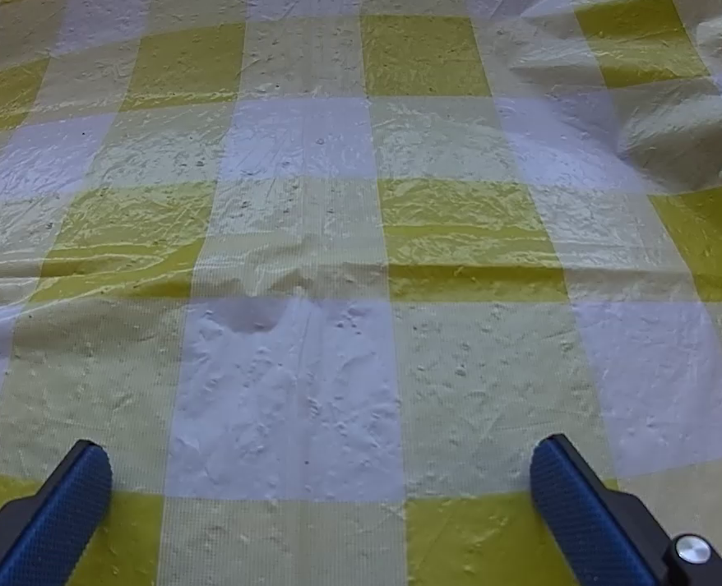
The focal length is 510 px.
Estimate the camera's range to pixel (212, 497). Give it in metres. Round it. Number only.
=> 0.11
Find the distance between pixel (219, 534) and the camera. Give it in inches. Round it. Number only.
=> 4
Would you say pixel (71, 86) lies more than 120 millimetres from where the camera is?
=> Yes
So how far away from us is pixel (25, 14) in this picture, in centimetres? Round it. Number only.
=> 23
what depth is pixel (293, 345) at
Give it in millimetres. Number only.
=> 134
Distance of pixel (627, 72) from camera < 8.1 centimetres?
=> No
